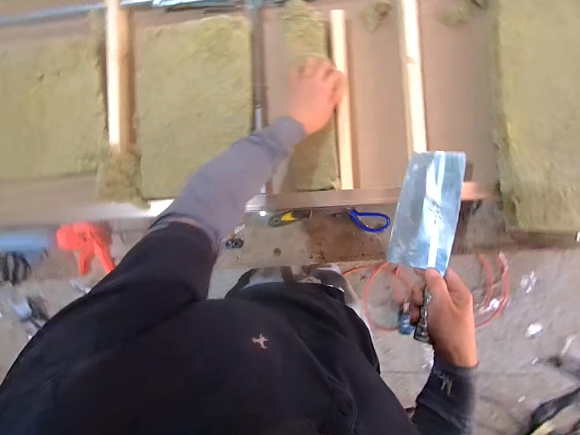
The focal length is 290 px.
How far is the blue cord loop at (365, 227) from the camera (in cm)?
72.3
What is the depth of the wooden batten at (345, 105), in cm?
61.9
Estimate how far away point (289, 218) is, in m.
0.72
